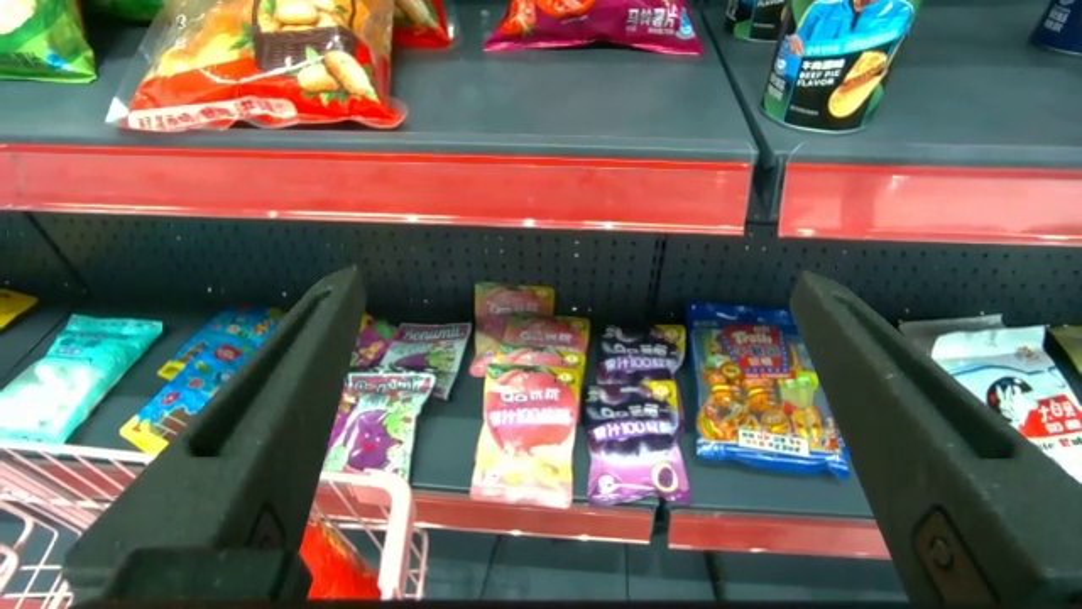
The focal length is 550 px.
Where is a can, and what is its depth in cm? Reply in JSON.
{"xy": [842, 34], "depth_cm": 28.7}
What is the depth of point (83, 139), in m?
0.344
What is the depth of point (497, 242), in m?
0.719
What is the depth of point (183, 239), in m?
0.751
